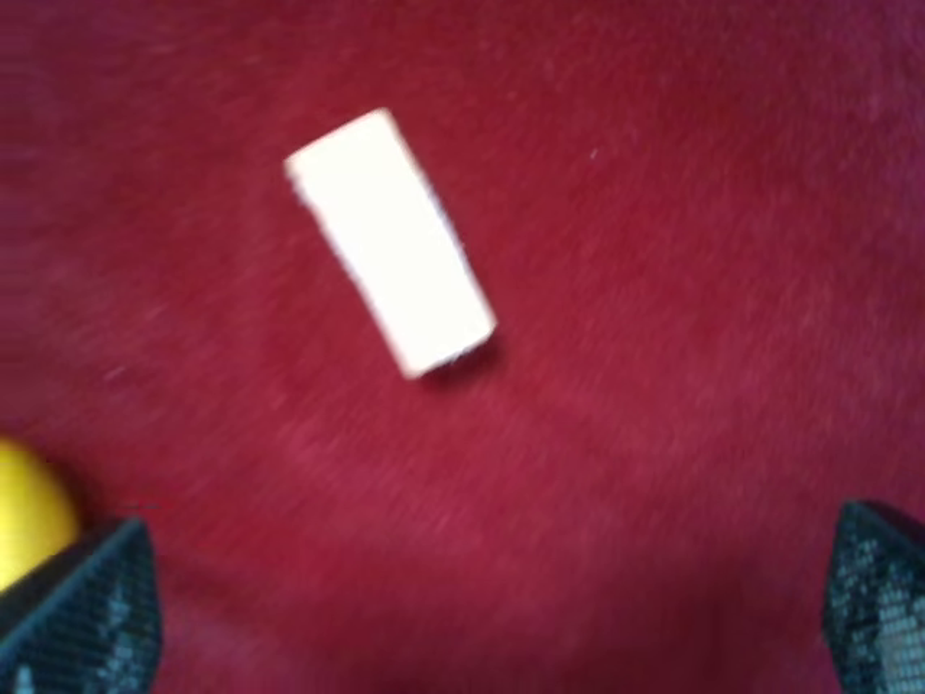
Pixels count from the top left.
[request] How much further along its pointing direction must the tool tip go to reach the level of the yellow fruit (millimeters)?
[reply] 91 mm forward.
[request] Sideways distance, fingertips to the yellow fruit (millimeters)?
[reply] From here, 111 mm left.
